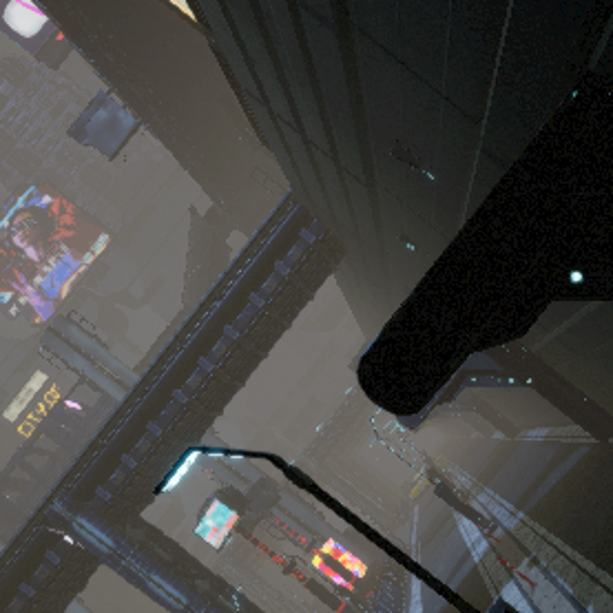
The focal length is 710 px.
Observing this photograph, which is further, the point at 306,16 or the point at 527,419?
the point at 527,419

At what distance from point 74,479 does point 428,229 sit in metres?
15.2

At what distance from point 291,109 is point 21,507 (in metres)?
42.5

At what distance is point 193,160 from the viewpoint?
43.9 m

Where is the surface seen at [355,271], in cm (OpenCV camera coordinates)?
(216, -123, 2948)

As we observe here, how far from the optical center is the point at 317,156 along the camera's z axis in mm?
17336

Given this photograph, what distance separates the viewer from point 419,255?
19316 millimetres

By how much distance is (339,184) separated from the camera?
18.1 metres

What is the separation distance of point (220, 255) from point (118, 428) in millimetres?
29548

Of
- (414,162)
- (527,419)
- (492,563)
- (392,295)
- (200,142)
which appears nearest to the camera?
(414,162)

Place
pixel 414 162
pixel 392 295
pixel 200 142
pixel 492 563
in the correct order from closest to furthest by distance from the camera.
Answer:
1. pixel 414 162
2. pixel 492 563
3. pixel 392 295
4. pixel 200 142

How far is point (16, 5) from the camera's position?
68230 millimetres

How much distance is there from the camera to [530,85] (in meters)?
7.72

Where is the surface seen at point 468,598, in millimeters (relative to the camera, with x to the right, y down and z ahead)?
(4603, 8390, 18779)

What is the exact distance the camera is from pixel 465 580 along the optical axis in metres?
20.8

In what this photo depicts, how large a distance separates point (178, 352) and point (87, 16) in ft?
44.4

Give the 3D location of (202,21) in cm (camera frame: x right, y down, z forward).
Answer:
(-197, -581, 1713)

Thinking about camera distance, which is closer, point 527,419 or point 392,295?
point 392,295

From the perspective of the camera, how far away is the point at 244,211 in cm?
5313

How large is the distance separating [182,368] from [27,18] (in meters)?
53.1

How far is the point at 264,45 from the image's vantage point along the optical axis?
1347cm

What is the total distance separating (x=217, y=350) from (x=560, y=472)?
461 inches
